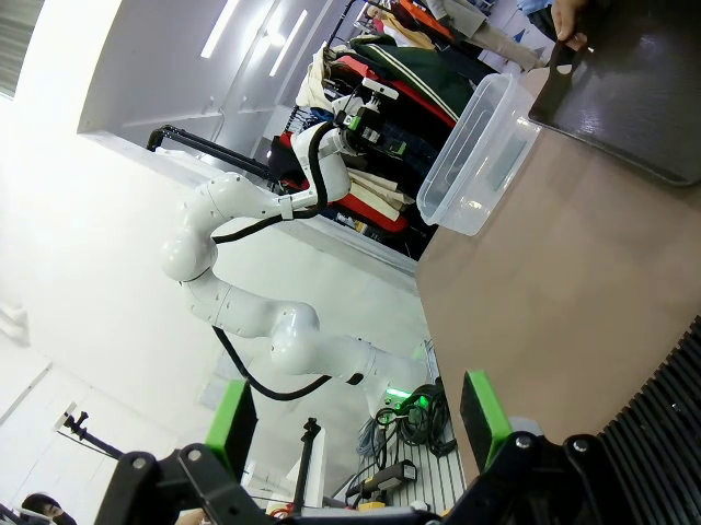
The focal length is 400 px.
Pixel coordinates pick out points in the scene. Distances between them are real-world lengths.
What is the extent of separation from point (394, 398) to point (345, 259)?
1125 mm

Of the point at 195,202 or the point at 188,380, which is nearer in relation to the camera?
the point at 195,202

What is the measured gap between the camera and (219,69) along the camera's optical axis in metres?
3.24

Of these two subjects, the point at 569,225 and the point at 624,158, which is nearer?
the point at 624,158

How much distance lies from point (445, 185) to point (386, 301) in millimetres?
1236

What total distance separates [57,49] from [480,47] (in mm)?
3226

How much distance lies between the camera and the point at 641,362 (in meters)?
0.27

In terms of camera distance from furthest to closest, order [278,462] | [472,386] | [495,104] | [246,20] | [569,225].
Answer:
[246,20], [278,462], [495,104], [569,225], [472,386]

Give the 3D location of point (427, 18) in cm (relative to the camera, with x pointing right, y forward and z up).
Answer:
(63.1, 277.8, 212.0)

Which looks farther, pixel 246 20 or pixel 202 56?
pixel 246 20

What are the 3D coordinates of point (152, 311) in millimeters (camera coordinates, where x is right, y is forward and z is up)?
(-1177, 2126, -232)

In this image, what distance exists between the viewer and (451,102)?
164.2 centimetres

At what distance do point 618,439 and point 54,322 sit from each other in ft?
10.13

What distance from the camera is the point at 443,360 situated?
0.65 m

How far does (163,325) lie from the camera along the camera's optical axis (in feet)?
7.07

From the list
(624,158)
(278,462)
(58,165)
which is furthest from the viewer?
(278,462)

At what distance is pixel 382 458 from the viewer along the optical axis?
929mm

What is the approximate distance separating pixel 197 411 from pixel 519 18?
484.6 centimetres

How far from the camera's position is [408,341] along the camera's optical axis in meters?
2.10

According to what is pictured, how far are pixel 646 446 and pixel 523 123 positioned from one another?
579 mm

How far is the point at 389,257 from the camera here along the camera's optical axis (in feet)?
7.44

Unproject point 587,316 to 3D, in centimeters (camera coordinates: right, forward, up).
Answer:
(25.3, 37.0, -4.8)

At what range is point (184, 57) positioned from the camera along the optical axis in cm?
247.7
